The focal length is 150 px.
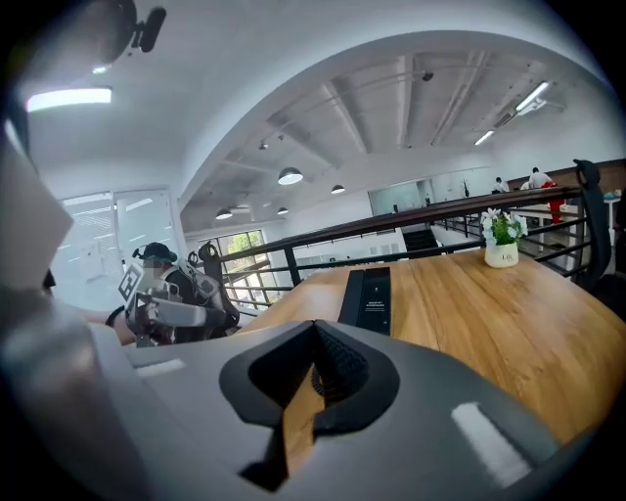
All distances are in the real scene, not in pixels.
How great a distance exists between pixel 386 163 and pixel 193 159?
5.678 metres

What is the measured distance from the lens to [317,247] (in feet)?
21.746

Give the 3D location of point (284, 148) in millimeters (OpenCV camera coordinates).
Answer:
(-802, -2663, 3455)

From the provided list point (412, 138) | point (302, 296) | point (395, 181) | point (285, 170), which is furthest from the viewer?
point (395, 181)

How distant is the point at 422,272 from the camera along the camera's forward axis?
1.605 ft

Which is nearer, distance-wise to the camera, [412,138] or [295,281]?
[295,281]

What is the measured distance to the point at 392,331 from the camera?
11.01 inches

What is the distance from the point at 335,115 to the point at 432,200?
4614 millimetres

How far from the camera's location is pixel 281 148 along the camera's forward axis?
342.9 cm

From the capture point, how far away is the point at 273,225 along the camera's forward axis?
24.057ft

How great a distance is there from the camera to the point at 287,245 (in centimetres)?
109.0

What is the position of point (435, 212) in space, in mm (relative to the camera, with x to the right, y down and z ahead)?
(612, -179, 613)

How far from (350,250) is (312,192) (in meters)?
2.974

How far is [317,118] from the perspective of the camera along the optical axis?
2.749 m

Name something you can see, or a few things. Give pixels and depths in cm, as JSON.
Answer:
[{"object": "telephone", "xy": [367, 296], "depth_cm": 34.9}]

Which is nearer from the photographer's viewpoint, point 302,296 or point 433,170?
point 302,296

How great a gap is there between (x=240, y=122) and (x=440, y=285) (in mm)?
1742

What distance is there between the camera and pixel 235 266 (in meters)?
5.859
